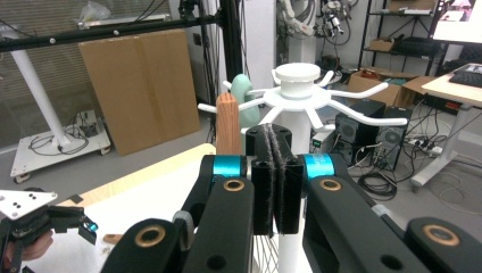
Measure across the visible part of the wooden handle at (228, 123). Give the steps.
Physical span ≈ 1.2 cm
Edge pixels: (216, 123), (238, 123)
Apparent span = 238 - 216 = 22 px
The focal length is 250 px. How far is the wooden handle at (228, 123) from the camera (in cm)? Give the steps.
Distance from the camera = focal length · physical span / apparent span = 250 · 1.2 / 22 = 13.6 cm
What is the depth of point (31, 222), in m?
0.398
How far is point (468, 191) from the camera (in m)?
1.439
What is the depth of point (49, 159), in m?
1.892
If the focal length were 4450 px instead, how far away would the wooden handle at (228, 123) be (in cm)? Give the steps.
Distance from the camera = focal length · physical span / apparent span = 4450 · 1.2 / 22 = 242.7 cm
